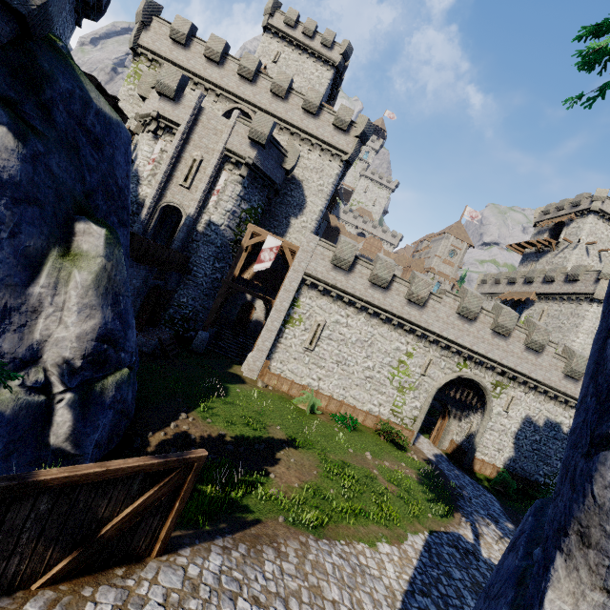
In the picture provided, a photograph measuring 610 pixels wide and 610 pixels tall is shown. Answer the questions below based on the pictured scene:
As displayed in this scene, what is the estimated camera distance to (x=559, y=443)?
2439cm

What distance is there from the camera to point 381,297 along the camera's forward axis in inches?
858

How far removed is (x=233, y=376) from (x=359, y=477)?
9775 mm

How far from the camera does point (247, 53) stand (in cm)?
2553

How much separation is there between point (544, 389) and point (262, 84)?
111ft

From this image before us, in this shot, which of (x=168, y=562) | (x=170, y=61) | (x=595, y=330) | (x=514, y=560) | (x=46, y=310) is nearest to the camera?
(x=514, y=560)

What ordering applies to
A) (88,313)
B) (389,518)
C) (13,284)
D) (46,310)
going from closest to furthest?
(13,284)
(46,310)
(88,313)
(389,518)

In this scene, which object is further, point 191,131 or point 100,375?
point 191,131

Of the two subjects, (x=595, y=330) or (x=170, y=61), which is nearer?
(x=170, y=61)

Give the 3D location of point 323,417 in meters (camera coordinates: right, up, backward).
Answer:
(1.23, -7.50, -20.27)

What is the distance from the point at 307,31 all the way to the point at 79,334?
4624 centimetres

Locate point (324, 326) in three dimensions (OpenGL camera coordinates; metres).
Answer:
(1.40, -1.54, -21.91)

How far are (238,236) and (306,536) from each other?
20.5 m

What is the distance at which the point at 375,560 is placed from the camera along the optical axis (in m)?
9.30

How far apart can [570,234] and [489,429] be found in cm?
3968

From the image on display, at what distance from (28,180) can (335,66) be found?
43.4m

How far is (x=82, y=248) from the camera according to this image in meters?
8.35

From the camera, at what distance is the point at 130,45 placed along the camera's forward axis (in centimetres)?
2522

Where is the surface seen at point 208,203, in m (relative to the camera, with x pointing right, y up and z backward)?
(-7.20, 7.56, -22.70)

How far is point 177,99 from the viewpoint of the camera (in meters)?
21.7

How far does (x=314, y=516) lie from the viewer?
9961 millimetres

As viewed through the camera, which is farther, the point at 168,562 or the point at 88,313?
the point at 88,313

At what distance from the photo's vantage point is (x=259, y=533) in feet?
25.6
